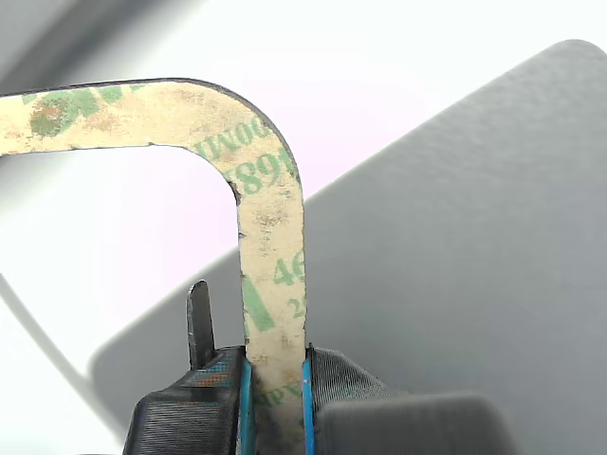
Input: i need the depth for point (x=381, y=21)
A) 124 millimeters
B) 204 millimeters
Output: B) 204 millimeters
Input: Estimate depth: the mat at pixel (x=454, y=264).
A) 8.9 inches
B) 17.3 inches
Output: A) 8.9 inches
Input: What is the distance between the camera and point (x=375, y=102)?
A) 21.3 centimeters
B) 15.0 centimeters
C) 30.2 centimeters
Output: A) 21.3 centimeters
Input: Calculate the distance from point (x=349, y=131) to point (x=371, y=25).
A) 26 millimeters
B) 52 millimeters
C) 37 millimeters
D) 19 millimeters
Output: C) 37 millimeters
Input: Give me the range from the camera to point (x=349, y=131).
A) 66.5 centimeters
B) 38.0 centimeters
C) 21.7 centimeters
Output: C) 21.7 centimeters
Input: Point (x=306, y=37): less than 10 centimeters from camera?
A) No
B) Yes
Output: A) No
